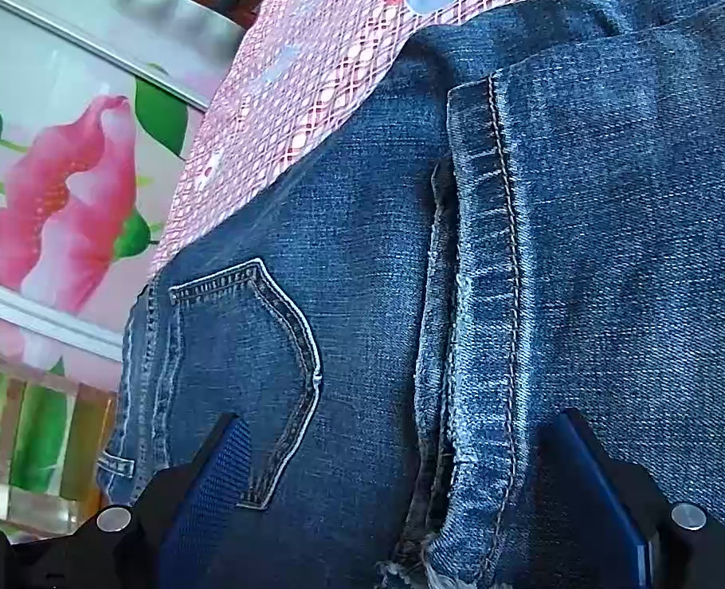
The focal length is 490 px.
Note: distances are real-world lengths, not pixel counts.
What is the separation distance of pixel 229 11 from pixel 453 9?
1280 mm

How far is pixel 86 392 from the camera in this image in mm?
921

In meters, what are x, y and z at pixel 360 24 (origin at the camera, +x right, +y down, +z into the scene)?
(-0.005, -0.200, 0.328)

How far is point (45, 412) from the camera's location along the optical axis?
852mm

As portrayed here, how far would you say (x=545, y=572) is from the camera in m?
0.097

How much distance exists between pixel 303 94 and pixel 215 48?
1410mm

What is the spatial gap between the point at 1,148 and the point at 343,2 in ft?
3.846

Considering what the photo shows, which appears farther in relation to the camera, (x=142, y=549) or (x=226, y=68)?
(x=226, y=68)

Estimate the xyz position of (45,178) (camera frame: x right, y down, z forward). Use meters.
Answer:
(-0.865, -0.311, 1.109)

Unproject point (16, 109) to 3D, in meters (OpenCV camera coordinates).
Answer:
(-0.983, -0.511, 1.062)

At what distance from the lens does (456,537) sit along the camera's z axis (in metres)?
0.113

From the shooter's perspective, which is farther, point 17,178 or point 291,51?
point 17,178

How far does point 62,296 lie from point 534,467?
1.278 m

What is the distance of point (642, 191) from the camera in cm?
10.8

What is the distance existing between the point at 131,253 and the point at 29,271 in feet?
0.979

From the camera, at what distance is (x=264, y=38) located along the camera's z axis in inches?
21.05

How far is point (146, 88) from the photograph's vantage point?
4.397ft

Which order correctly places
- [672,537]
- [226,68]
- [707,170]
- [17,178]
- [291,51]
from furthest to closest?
[226,68] > [17,178] > [291,51] > [707,170] > [672,537]

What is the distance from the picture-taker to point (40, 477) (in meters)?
0.813

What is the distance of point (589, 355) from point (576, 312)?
1.2cm

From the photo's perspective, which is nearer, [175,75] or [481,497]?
[481,497]

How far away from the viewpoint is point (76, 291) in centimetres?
112.2

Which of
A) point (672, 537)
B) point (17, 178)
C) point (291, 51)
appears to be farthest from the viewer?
point (17, 178)
